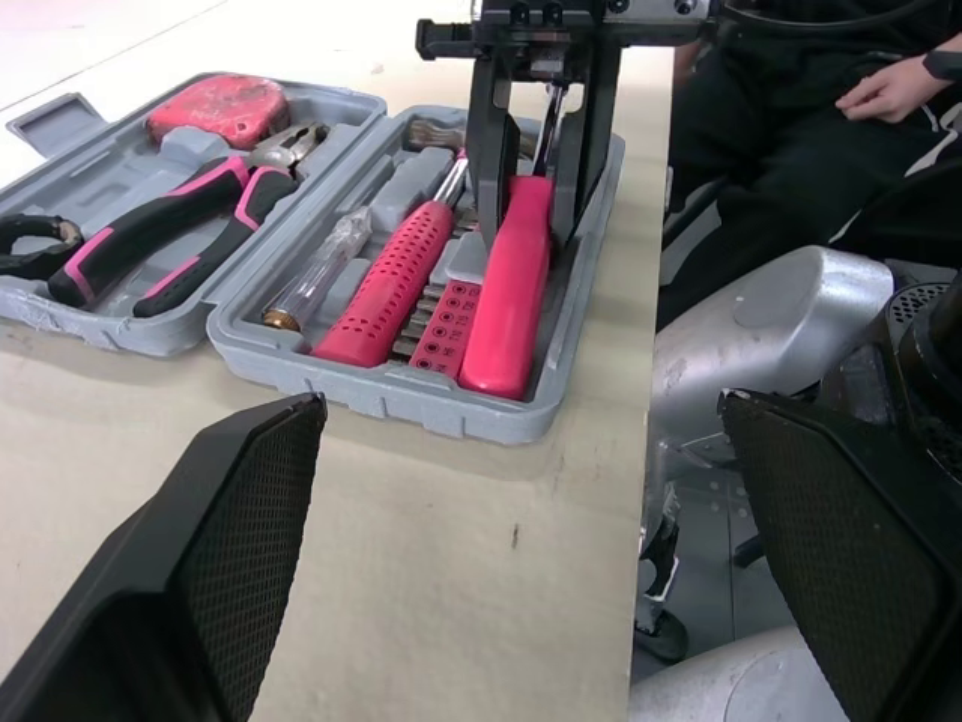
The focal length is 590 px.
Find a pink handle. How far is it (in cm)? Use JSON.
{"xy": [499, 357], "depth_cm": 18.2}
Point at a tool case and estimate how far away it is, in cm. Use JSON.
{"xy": [111, 166], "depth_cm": 28.4}
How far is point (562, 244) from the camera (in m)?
0.210
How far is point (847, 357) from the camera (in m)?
0.262
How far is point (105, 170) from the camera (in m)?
0.281
